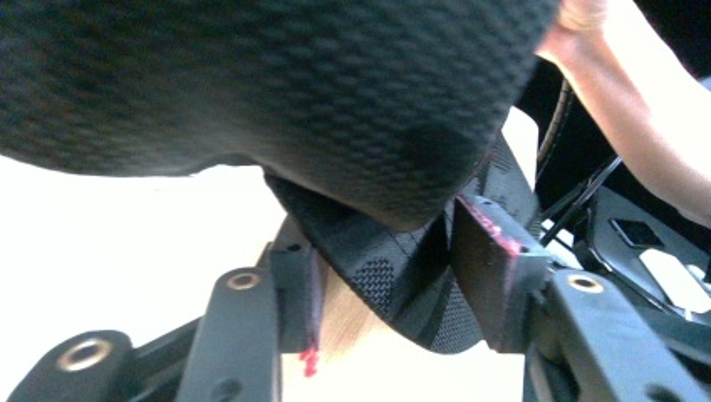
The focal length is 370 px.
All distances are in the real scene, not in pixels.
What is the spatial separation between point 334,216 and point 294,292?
0.023 metres

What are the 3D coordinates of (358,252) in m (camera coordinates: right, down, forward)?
(0.001, 0.015, 0.111)

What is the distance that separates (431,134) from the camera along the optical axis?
73 mm

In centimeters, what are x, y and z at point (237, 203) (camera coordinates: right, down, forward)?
(-10.0, 0.2, 30.8)

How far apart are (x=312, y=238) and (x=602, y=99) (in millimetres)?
259

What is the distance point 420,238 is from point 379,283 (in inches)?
0.83

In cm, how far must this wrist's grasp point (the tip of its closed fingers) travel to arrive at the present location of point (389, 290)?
2.2

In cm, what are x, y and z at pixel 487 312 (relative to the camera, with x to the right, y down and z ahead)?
(3.3, 2.8, 9.0)

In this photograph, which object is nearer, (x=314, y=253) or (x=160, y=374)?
(x=160, y=374)

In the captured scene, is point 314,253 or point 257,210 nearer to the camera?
point 314,253

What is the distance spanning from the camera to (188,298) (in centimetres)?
21.7

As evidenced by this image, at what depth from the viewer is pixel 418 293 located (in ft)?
0.392

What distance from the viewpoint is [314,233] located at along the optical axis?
0.083m

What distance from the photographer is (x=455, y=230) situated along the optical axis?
0.109 m

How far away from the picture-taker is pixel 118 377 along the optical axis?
52 millimetres

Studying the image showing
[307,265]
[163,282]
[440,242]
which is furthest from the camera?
[163,282]

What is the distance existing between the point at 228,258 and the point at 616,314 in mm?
241

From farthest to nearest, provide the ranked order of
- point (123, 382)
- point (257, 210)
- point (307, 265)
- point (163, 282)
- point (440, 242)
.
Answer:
point (257, 210) → point (163, 282) → point (440, 242) → point (307, 265) → point (123, 382)

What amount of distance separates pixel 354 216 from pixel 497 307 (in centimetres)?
4.7

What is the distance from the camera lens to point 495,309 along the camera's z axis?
8.6 cm

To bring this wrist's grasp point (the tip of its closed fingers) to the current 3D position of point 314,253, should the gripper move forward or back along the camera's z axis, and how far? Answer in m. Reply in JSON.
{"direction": "back", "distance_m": 0.030}

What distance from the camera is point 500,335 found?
0.084 metres

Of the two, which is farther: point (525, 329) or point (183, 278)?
point (183, 278)

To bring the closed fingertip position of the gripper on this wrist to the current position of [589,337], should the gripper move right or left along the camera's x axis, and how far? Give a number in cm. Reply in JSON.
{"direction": "right", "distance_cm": 3.0}

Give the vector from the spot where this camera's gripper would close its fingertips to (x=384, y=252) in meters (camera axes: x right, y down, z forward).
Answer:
(0.000, 0.009, 0.003)

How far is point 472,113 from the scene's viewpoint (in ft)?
0.235
